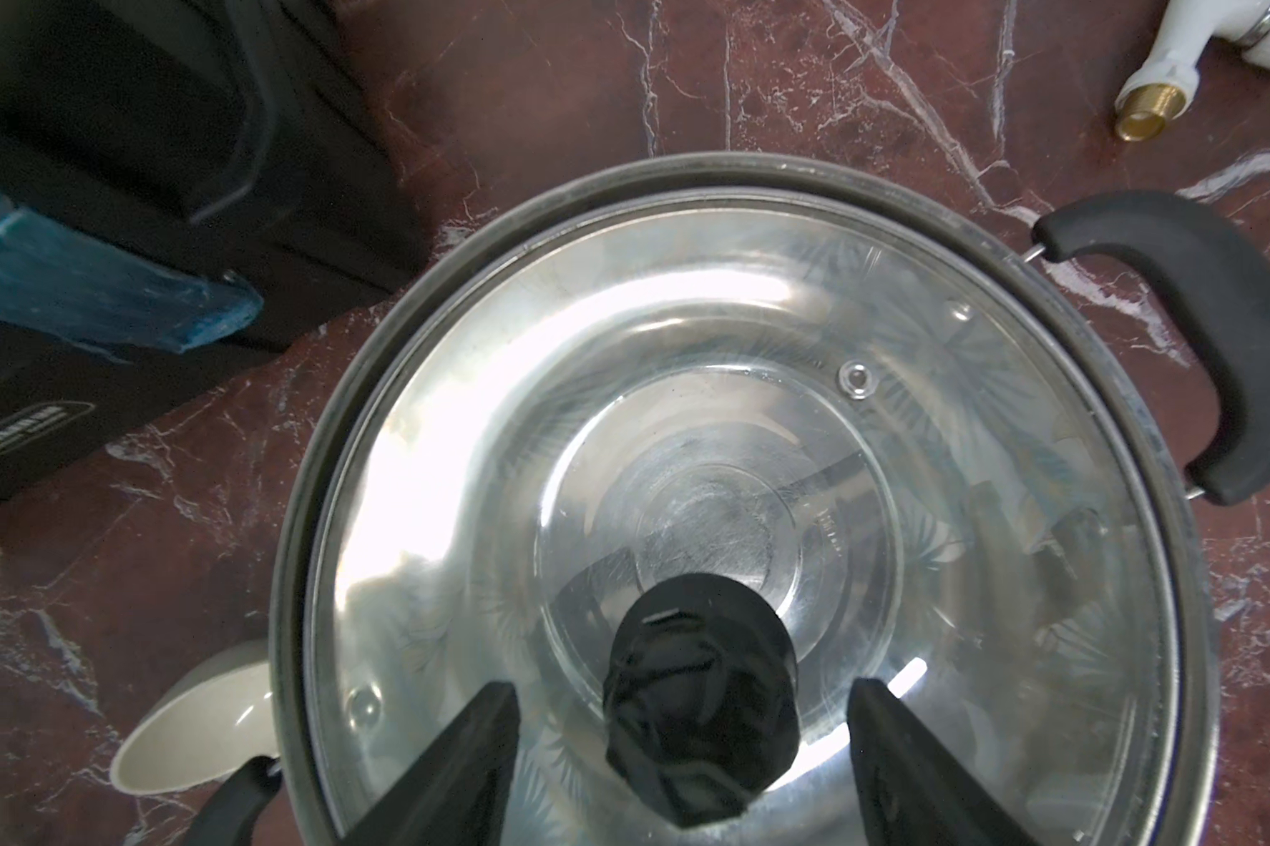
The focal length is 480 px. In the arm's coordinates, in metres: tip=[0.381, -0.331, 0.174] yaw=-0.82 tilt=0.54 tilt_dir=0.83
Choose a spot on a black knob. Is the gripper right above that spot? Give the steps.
Black knob: pixel (697, 713)
Going straight down, the gripper lands at: (682, 698)
Gap right in the image ≈ 0.003 m
Gap up in the image ≈ 0.000 m
Image right, in the arm's axes = (cos(yaw), sin(yaw)) = (cos(-0.82), sin(-0.82)) = (0.682, -0.731)
Image up, in the arm's axes = (-sin(yaw), cos(yaw)) = (0.731, 0.682)
Move = gap right · image right + gap up · image up = 0.003 · (0.682, -0.731) + 0.000 · (0.731, 0.682) = (0.002, -0.002) m
Goal = tip + move = (0.381, -0.331) + (0.002, -0.002) = (0.383, -0.333) m
Distance to move = √(0.002² + (-0.002)²) = 0.003 m
Lined up (within 0.02 m)? 0.003 < 0.02, so yes
